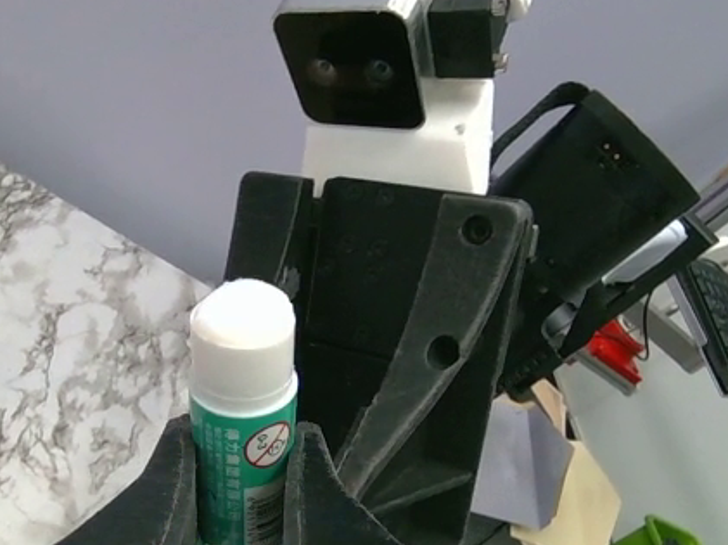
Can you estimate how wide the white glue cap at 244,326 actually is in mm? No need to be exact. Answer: About 17 mm.
